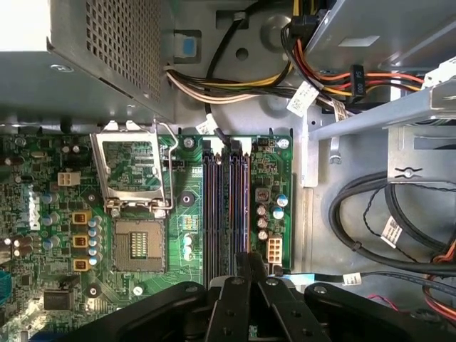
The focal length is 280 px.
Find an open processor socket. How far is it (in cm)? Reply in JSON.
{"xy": [138, 246], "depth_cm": 22.0}
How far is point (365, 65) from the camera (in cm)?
18.9
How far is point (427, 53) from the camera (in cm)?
17.1
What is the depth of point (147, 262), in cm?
21.9
